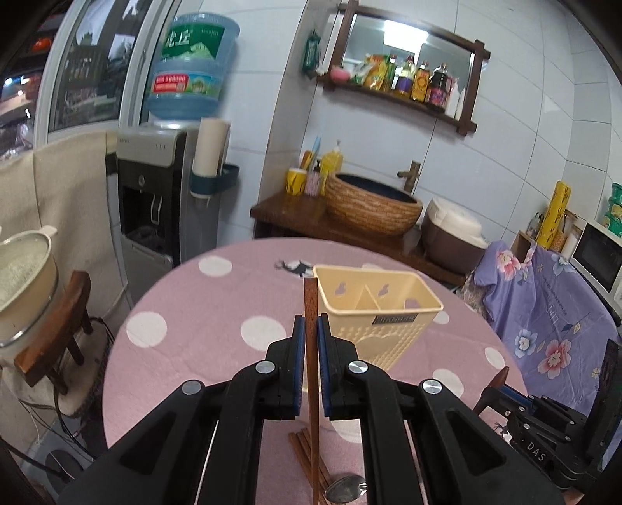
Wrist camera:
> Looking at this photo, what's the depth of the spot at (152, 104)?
~0.497 meters
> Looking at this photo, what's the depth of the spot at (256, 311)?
~0.382 meters
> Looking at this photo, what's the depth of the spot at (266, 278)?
~0.465 meters
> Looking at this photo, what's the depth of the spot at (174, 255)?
~0.702 meters
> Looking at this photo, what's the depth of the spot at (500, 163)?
~0.844 meters
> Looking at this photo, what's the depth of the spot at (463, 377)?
~0.328 meters
